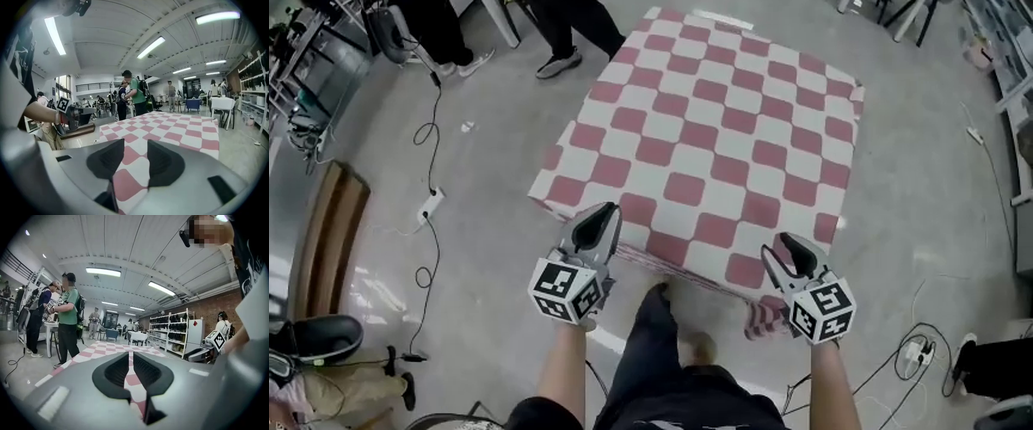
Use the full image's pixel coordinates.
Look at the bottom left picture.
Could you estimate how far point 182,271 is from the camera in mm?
1441

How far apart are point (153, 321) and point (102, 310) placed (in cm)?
408.7

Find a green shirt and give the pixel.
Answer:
[67,315]

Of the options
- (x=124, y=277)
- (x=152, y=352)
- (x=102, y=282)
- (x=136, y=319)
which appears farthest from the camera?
(x=136, y=319)

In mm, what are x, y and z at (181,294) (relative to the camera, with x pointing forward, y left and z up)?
(2641, -2555, 1336)

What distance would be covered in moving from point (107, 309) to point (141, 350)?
4975mm

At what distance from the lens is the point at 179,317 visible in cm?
266.7

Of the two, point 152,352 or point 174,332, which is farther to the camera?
point 174,332

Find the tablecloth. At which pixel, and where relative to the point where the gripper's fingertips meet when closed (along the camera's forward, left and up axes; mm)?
[106,348], offset (419, 242, -210)

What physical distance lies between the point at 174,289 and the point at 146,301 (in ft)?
7.062

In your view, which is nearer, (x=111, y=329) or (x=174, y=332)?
(x=174, y=332)

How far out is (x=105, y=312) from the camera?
4.993m

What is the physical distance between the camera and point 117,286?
3.035 m

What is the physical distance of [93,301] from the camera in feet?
15.481

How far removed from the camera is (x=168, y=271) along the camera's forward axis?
1649 mm

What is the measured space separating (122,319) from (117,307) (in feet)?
3.703

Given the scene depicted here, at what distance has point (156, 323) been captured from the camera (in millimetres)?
4115

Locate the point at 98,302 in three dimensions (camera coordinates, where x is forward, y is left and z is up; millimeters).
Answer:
(4819, 2875, 1494)

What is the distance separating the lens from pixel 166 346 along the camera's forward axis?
287.2 centimetres
